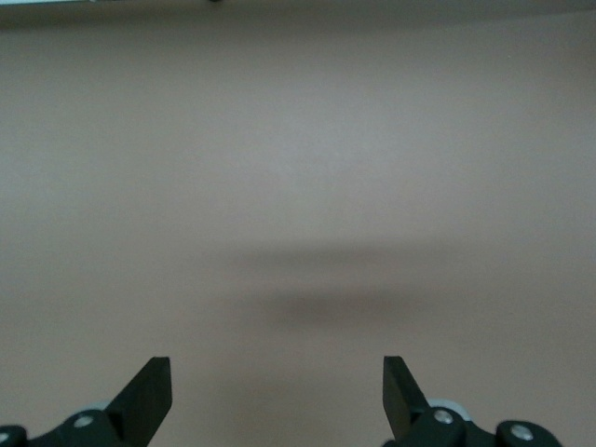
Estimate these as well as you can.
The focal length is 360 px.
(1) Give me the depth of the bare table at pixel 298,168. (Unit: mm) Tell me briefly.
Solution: About 505 mm.
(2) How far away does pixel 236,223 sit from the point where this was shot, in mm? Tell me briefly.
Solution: 515 mm from the camera.
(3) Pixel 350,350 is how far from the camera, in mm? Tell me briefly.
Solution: Approximately 524 mm.
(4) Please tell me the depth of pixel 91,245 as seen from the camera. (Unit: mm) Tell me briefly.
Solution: Depth: 525 mm.
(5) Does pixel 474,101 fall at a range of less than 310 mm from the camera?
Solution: No
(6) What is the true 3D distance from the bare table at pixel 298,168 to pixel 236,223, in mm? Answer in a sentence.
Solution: I'd say 119 mm.
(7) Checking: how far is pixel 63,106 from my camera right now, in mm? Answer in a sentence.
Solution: It's about 514 mm away.
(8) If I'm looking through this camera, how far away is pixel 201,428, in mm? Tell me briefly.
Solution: About 548 mm from the camera.
